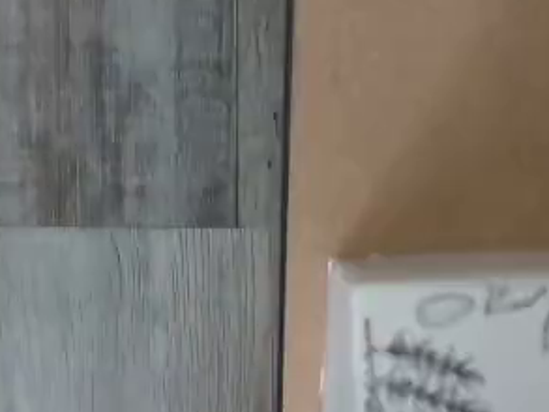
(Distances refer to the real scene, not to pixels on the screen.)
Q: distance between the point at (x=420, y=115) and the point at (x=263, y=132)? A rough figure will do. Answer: I'd say 0.09 metres.
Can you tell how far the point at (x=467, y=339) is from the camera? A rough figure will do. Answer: Its depth is about 0.11 metres.
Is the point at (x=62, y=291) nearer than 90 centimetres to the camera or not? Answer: Yep.
